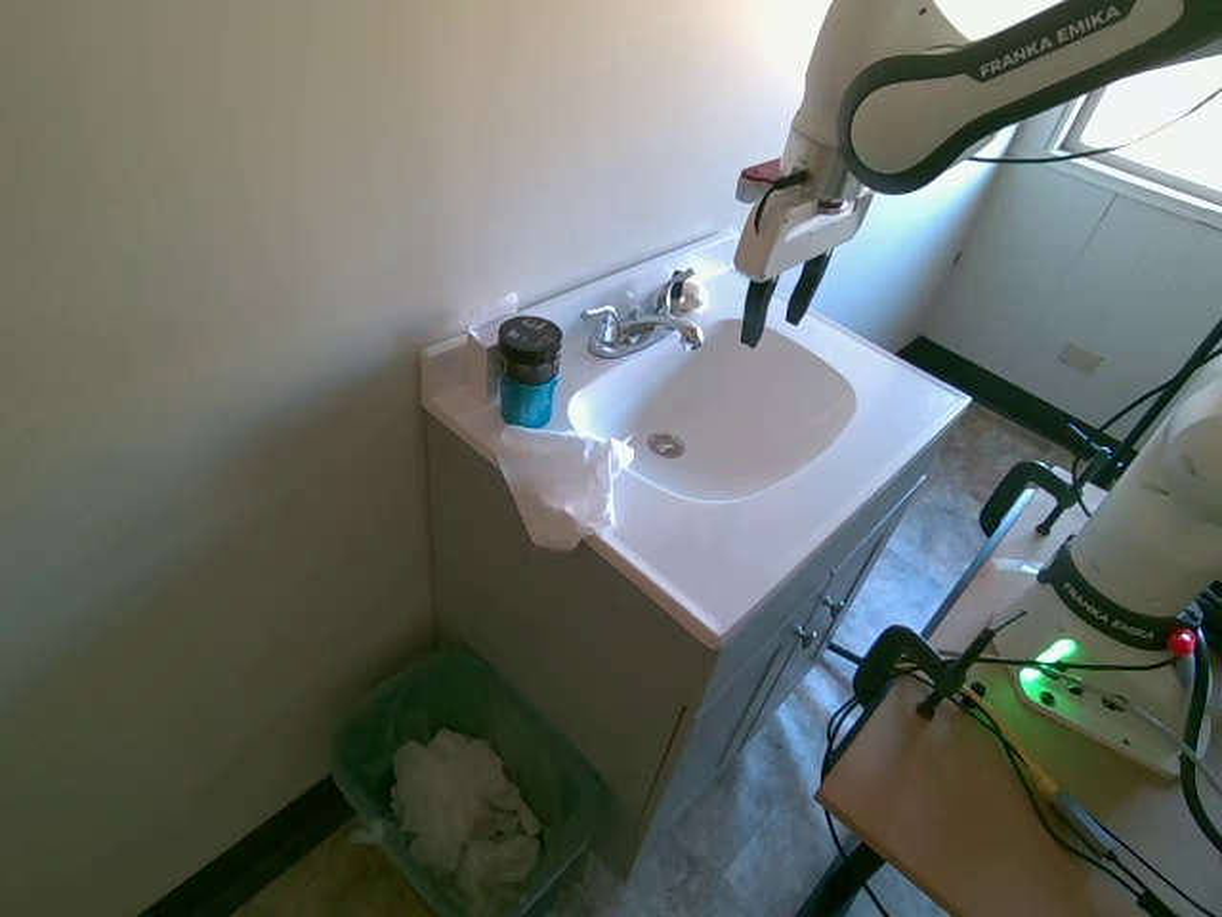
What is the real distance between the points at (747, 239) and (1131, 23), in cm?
31.8
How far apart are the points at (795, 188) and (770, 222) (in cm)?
4.4
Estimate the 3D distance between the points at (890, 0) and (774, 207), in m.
0.180
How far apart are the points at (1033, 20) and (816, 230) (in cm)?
27.3
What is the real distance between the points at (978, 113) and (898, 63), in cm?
7.1
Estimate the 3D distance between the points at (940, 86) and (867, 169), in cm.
7.3
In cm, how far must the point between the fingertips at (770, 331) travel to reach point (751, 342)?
4.8
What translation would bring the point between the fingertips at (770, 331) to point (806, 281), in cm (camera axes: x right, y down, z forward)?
3.8, -5.4, -1.3
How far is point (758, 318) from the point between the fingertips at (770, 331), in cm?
6.8
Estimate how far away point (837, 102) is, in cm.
66.0
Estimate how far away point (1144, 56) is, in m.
0.480
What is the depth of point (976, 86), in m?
0.529
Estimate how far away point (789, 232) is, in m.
0.722
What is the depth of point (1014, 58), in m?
0.511
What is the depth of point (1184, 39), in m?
0.468
